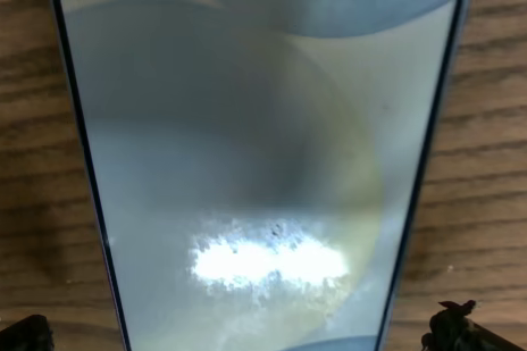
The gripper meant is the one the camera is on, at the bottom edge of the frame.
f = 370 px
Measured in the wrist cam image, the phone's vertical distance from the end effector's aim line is 58 millimeters up.
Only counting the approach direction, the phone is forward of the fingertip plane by 5 millimeters.
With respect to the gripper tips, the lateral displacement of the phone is 6 millimeters to the right.
